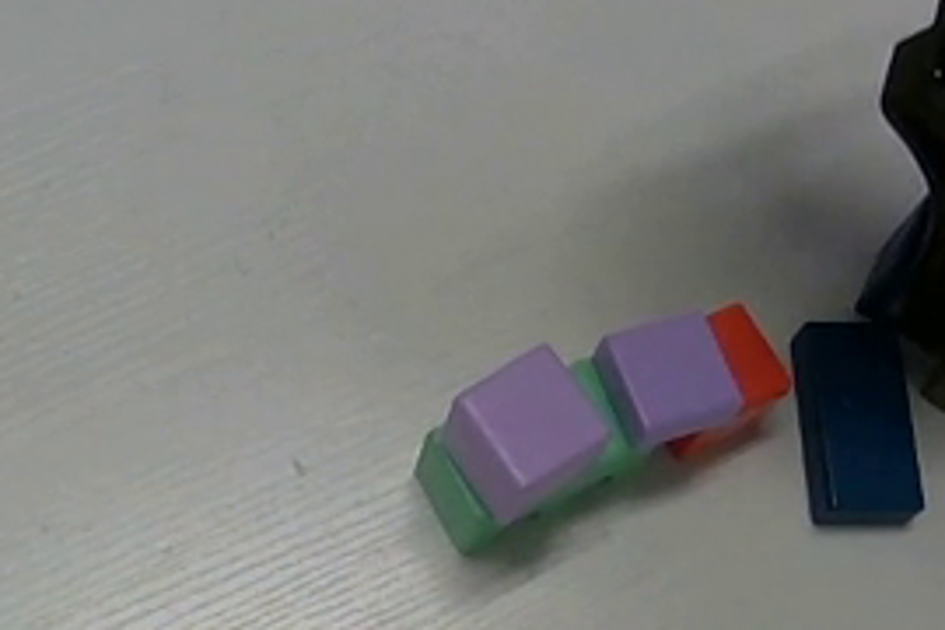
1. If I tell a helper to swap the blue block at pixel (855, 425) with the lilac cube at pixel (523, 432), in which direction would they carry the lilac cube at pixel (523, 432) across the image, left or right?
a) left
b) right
b)
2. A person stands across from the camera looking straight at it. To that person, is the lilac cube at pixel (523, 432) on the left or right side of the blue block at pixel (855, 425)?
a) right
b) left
a)
